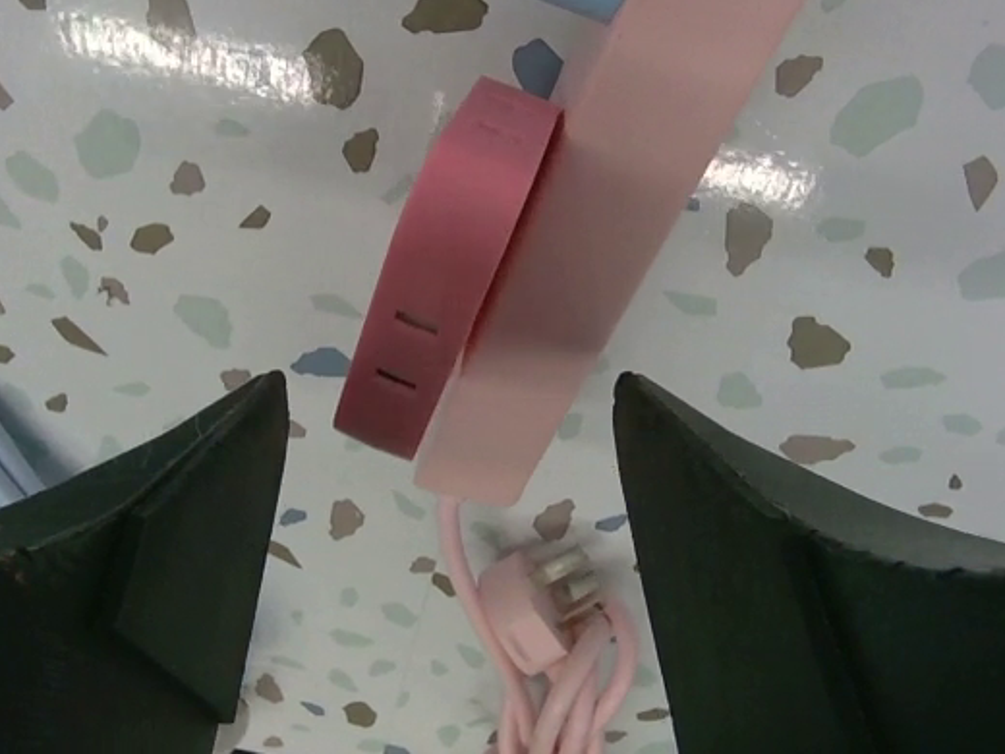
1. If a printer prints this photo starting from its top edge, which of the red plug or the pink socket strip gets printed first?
the pink socket strip
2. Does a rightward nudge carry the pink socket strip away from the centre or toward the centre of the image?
away from the centre
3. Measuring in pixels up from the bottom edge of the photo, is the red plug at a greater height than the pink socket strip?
no
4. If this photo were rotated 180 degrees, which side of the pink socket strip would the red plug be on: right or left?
right
